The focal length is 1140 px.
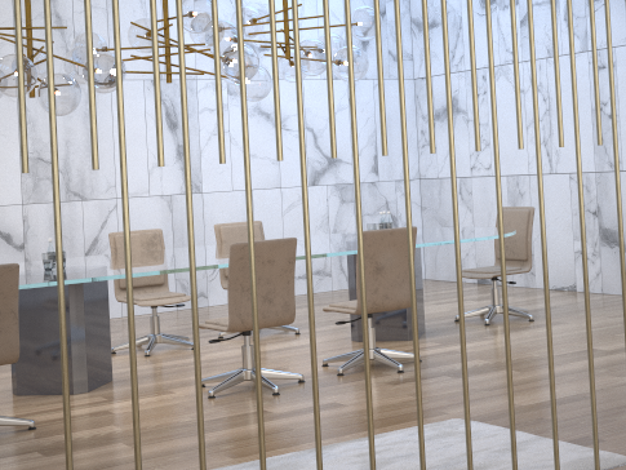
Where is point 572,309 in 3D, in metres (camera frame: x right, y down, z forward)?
(2.43, 0.69, 10.72)

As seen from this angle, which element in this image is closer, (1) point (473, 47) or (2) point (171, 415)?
(1) point (473, 47)

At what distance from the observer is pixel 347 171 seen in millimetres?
13660

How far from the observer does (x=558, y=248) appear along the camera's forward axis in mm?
12243

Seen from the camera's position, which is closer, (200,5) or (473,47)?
(473,47)

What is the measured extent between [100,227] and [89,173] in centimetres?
58

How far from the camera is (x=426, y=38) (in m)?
4.61

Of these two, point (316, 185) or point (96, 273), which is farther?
point (316, 185)

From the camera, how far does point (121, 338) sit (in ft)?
34.6

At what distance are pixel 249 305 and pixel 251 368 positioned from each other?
0.51 meters

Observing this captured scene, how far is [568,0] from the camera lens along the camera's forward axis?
16.5ft

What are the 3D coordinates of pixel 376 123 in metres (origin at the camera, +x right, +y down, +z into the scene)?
(0.77, -1.36, 13.87)

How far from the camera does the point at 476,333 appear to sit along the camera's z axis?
956 cm

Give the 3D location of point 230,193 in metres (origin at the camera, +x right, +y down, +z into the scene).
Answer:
(-0.92, -0.47, 12.84)

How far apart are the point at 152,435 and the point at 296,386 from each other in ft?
4.68

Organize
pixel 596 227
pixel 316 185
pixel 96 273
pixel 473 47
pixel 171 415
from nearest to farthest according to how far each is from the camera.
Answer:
1. pixel 473 47
2. pixel 171 415
3. pixel 96 273
4. pixel 596 227
5. pixel 316 185

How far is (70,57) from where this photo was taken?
8334mm

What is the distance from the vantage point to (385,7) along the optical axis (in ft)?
45.6

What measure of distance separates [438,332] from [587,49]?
12.3 feet

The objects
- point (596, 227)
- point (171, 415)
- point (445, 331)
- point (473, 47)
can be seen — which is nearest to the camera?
point (473, 47)

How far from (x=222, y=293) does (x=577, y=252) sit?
3.89 metres

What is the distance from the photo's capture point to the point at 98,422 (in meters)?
6.97

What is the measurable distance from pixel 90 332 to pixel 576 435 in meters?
3.60
